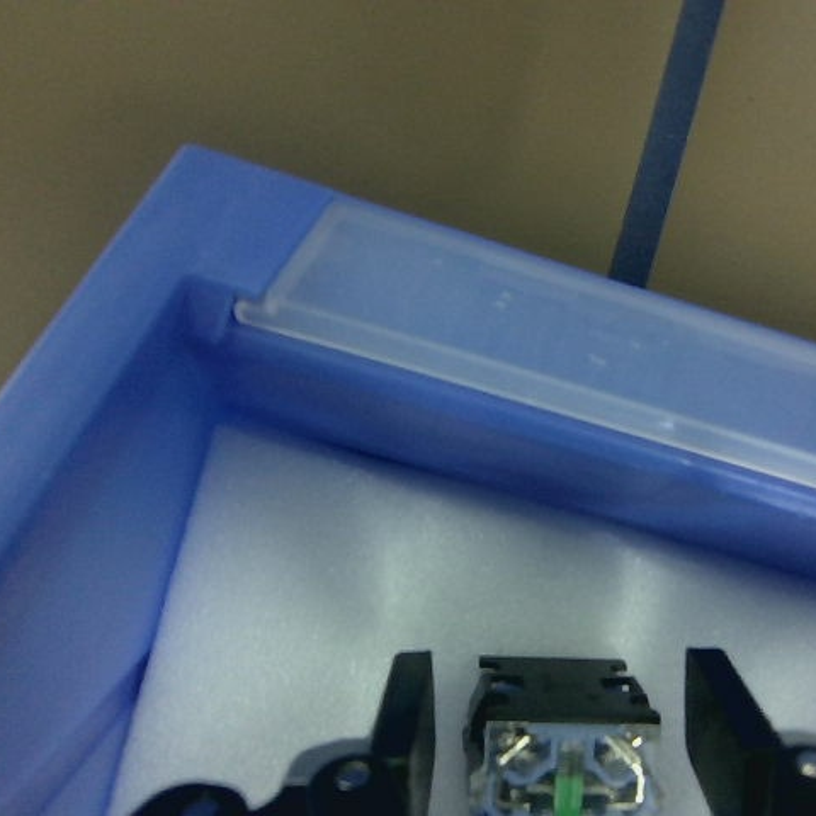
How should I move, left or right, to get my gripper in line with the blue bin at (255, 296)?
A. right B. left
B
